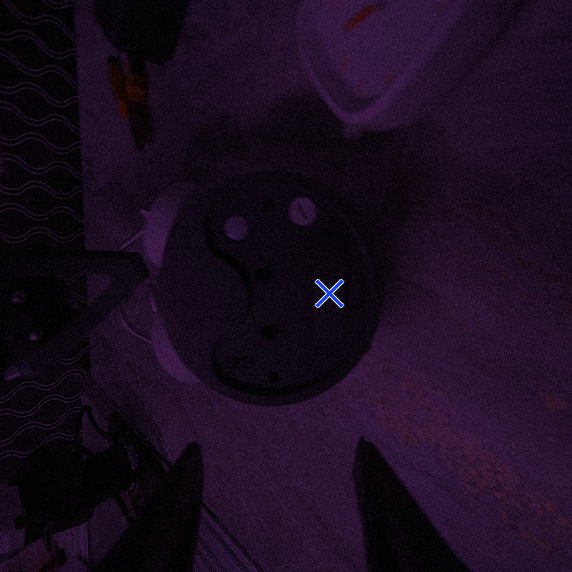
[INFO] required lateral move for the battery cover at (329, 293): Right
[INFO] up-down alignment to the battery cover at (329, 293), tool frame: Up by 1.4 cm
